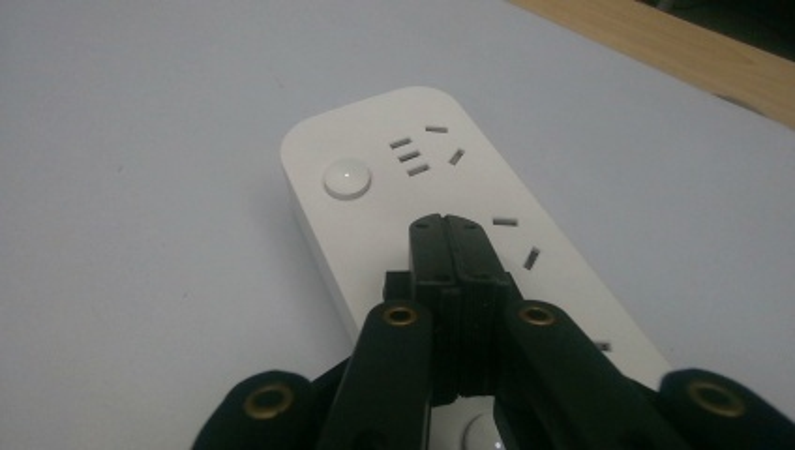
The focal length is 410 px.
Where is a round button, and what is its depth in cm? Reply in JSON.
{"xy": [345, 177], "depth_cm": 12.9}
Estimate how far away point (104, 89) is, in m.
0.195
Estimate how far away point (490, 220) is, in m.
0.125
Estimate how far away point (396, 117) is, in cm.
14.6
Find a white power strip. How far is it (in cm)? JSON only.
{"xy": [390, 162], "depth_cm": 13.5}
